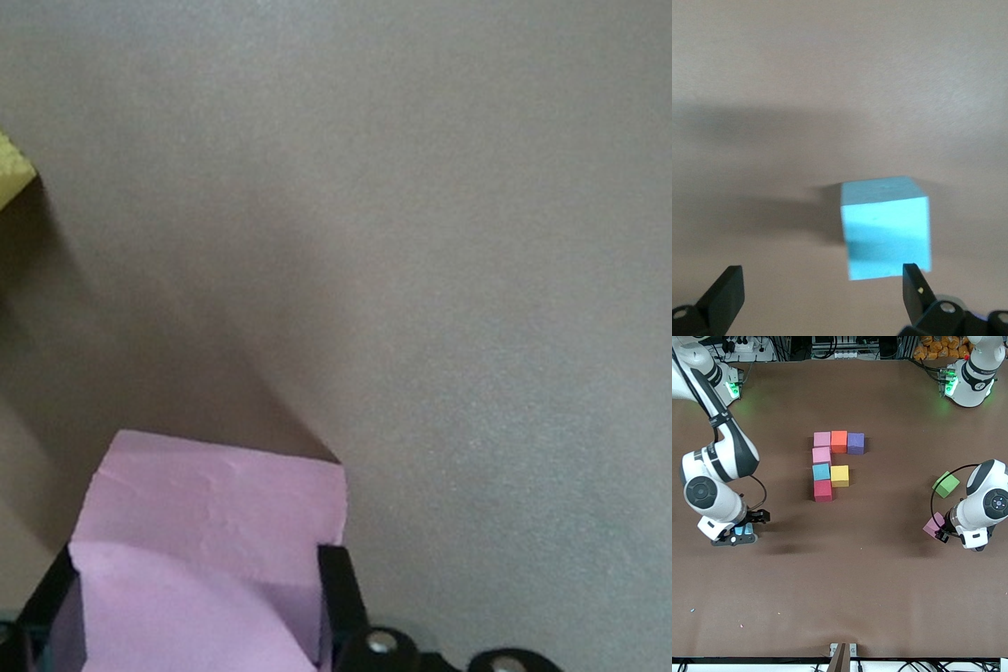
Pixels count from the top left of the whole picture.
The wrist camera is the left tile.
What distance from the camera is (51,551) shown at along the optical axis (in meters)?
0.197

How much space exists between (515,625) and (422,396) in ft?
0.252

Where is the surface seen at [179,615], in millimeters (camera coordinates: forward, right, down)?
(135, -31, 56)

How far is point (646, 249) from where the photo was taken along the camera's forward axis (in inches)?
7.19

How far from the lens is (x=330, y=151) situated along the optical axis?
0.566ft

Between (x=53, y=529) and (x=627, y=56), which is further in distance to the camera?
(x=53, y=529)

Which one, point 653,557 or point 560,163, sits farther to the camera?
point 653,557

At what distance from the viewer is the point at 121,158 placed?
0.558 ft

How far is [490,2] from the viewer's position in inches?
6.54

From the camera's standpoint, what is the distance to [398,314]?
0.184 m

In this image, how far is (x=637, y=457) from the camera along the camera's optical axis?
0.646 ft

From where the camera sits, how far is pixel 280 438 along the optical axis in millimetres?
191

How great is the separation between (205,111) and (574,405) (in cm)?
12.3

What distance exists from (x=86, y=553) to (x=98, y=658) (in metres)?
0.024

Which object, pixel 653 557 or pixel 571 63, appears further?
pixel 653 557

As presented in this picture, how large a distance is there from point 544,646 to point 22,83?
213 millimetres

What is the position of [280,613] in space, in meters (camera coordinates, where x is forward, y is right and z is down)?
(0.137, -0.011, 0.055)
